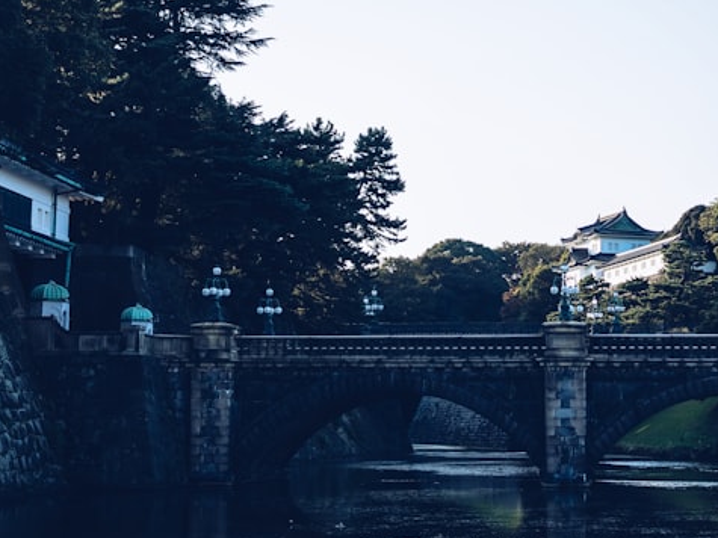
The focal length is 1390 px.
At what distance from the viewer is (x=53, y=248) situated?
220ft

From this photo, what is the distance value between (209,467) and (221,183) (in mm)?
17179

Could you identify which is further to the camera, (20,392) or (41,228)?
(41,228)

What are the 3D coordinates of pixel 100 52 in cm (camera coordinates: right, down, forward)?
(-1042, -881, 5727)

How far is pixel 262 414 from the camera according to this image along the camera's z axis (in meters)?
61.9

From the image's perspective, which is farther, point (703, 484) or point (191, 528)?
point (703, 484)

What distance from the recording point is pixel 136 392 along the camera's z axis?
59.5 m

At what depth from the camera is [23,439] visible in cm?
5556

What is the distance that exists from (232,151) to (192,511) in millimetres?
26238

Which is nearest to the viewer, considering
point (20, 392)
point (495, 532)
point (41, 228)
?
point (495, 532)

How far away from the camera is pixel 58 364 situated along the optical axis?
2364 inches

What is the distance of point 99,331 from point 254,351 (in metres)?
8.79

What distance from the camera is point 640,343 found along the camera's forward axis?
61292 millimetres

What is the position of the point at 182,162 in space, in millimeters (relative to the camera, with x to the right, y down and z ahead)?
(-9014, -5487, 72347)

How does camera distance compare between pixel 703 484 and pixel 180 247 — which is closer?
pixel 703 484

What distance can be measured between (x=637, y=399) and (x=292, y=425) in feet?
49.8

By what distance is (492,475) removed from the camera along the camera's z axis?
249 feet

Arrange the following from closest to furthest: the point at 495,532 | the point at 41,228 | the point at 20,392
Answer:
the point at 495,532 < the point at 20,392 < the point at 41,228

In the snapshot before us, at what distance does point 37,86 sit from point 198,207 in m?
23.7

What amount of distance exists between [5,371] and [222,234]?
2165 cm

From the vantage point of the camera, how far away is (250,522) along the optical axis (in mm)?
48165

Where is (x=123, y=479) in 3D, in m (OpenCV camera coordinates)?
(-9.64, 8.66, 58.86)

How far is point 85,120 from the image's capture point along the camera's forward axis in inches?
2788
